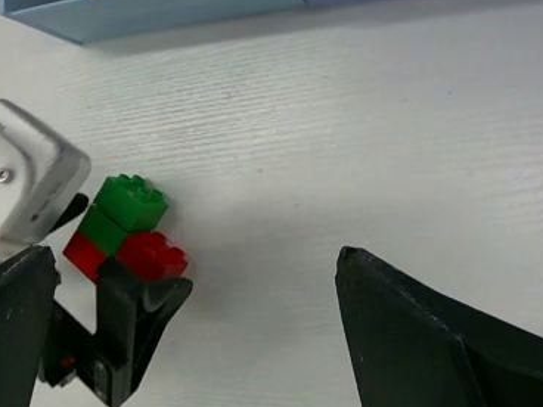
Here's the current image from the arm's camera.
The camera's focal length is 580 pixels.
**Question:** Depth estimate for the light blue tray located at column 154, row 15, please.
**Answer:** 0.334 m

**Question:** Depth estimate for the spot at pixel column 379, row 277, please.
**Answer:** 0.121 m

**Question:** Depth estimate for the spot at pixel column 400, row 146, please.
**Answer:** 0.322 m

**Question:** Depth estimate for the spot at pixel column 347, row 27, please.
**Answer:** 0.331 m

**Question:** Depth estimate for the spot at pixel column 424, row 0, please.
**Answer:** 0.319 m

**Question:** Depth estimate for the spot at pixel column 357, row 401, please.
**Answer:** 0.328 m

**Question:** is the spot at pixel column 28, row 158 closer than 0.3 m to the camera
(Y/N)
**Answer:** Y

